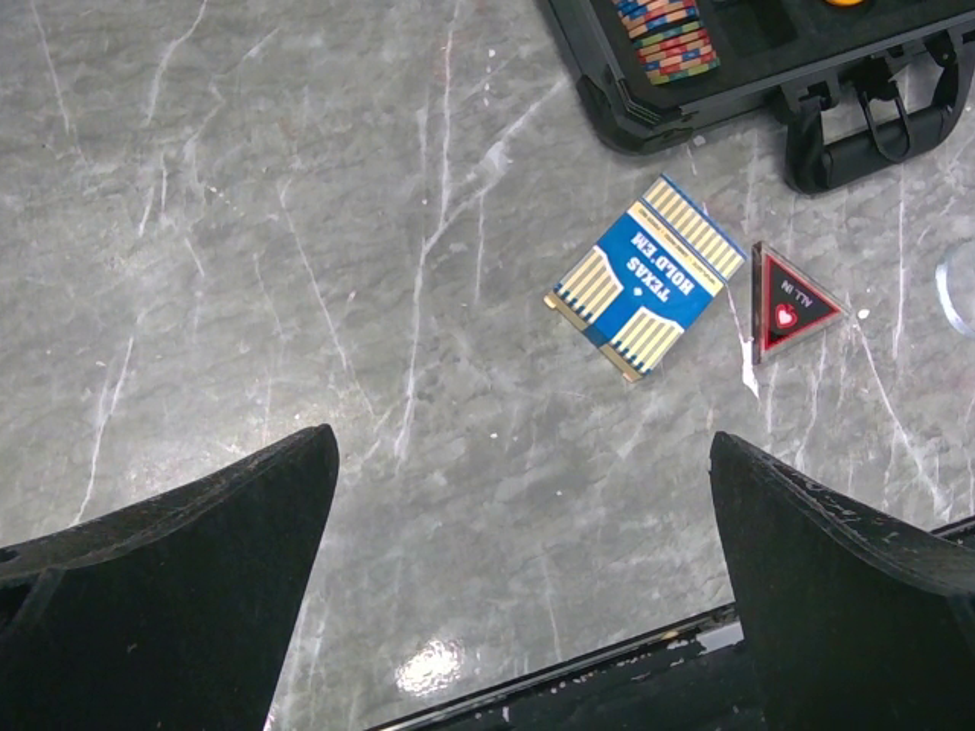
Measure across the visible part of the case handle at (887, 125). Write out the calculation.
True size ≈ 5.0 cm
Edge pixels: (872, 83), (901, 162)
Size in pixels = √((901 − 872)² + (162 − 83)²) = 84 px
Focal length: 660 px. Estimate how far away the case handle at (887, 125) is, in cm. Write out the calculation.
Depth = focal length × true size / size in pixels = 660 × 5.0 / 84 = 39.3 cm
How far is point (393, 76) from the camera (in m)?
0.347
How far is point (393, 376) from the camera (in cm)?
32.6
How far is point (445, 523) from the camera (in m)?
0.323
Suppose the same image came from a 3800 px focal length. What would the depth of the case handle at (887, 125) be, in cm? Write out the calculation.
Depth = focal length × true size / size in pixels = 3800 × 5.0 / 84 = 226.2 cm
